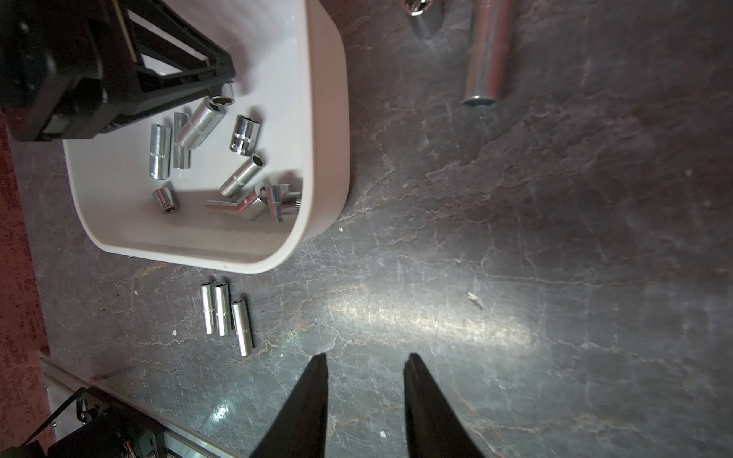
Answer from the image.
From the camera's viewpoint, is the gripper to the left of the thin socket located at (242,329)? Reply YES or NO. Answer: NO.
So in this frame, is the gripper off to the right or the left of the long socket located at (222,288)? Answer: Right.
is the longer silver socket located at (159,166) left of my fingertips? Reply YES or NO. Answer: YES.
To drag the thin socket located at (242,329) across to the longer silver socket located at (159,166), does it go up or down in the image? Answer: Up.
